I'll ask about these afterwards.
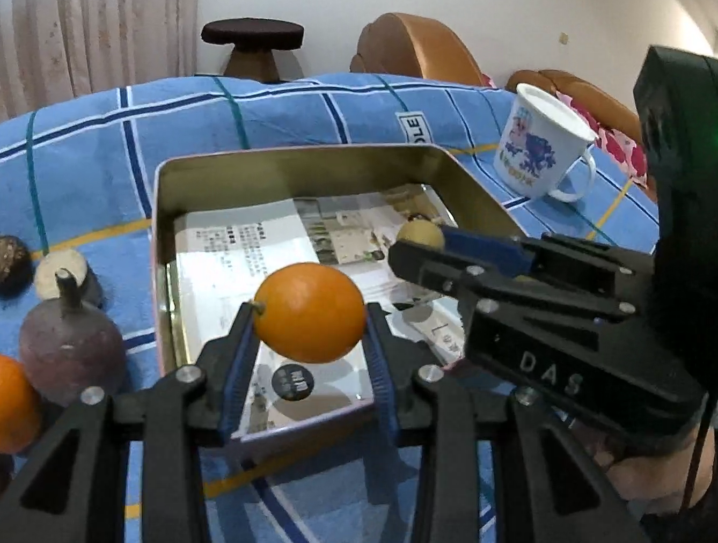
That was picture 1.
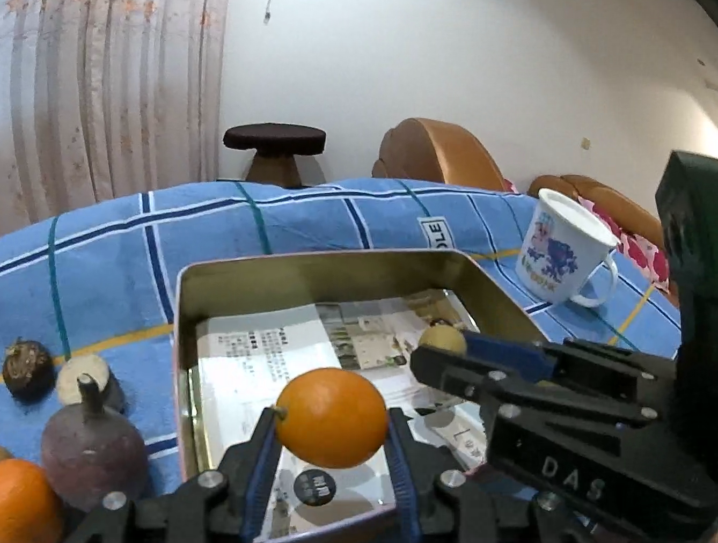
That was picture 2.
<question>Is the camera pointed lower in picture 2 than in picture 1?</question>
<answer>no</answer>
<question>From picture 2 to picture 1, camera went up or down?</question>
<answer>down</answer>
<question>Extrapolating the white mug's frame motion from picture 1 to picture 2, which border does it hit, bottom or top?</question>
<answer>bottom</answer>
